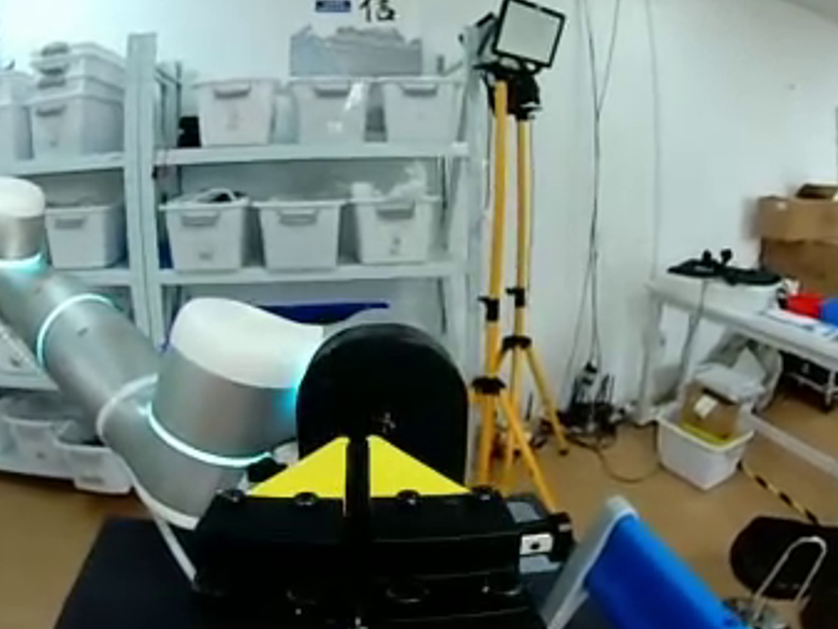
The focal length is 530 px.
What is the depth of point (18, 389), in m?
1.99
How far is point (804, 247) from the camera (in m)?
2.29
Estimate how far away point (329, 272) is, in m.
1.77
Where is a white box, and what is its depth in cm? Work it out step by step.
Pixel: (297, 229)
Edges: (263, 236), (340, 233)
Span in the image = sqrt((340 - 263)^2 + (236 - 233)^2) = 77 px
Real span: about 25.3 cm
Depth = focal length * real span / span in the image = 530 * 25.3 / 77 = 174.1 cm
